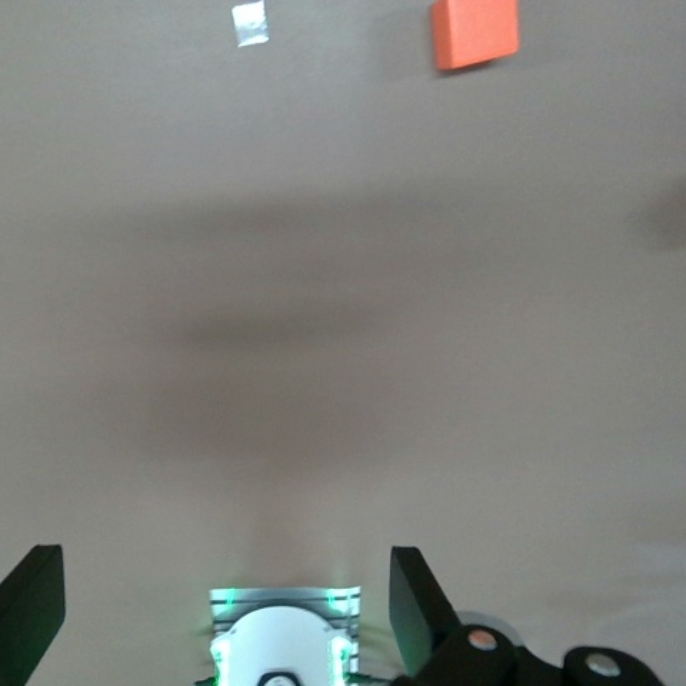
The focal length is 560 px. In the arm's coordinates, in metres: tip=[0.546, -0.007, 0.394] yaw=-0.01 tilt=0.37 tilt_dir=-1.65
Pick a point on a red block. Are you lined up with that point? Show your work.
Red block: at (476, 32)
Where the gripper would land: (262, 229)
Gap right in the image: about 0.164 m
Gap up in the image: about 0.159 m
Image right, in the arm's axes = (cos(yaw), sin(yaw)) = (cos(-0.01), sin(-0.01)) = (1.000, -0.010)
Image up, in the arm's axes = (-sin(yaw), cos(yaw)) = (0.010, 1.000)
Move = gap right * image right + gap up * image up = 0.164 * (1.000, -0.010) + 0.159 * (0.010, 1.000) = (0.166, 0.157) m
Goal = tip + move = (0.546, -0.007) + (0.166, 0.157) = (0.712, 0.150) m
Length of the move = sqrt(0.166^2 + 0.157^2) = 0.228 m
Lined up (within 0.02 m)? 0.228 >= 0.02, so no
